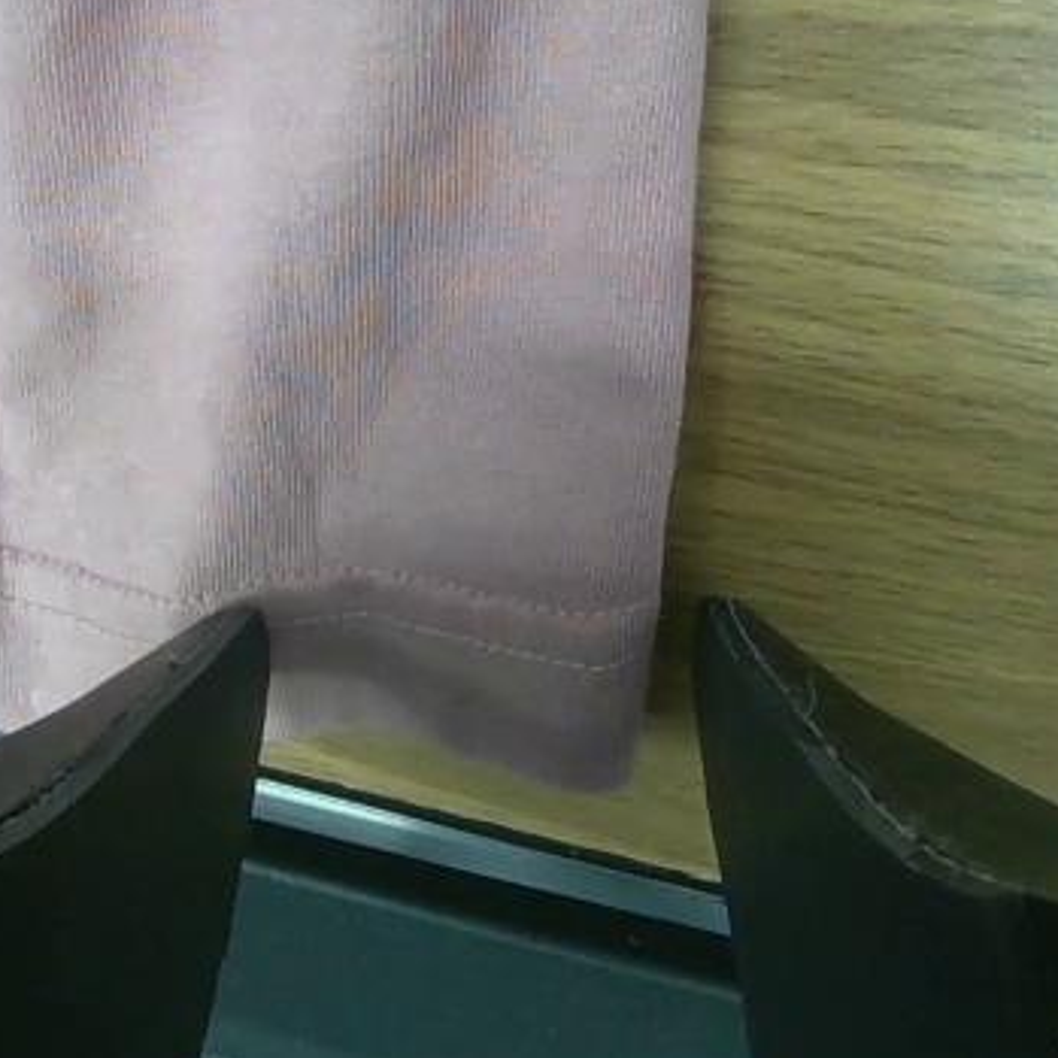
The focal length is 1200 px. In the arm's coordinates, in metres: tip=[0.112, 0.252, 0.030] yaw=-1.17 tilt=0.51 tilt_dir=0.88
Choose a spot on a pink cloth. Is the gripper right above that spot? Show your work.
Pink cloth: at (119, 174)
Going straight down, the gripper lands at: (482, 622)
Offset right in the picture ~ -0.042 m
Offset up in the picture ~ 0.055 m
Picture right, in the arm's axes = (cos(yaw), sin(yaw)) = (cos(-1.17), sin(-1.17)) = (0.390, -0.921)
Picture up, in the arm's axes = (-sin(yaw), cos(yaw)) = (0.921, 0.390)
Move = offset right * picture right + offset up * picture up = -0.042 * (0.390, -0.921) + 0.055 * (0.921, 0.390) = (0.034, 0.060) m
Goal = tip + move = (0.112, 0.252) + (0.034, 0.060) = (0.146, 0.312) m
Length of the move = sqrt(0.034**2 + 0.060**2) = 0.069 m
Lined up (within 0.02 m)? 0.069 >= 0.02, so no
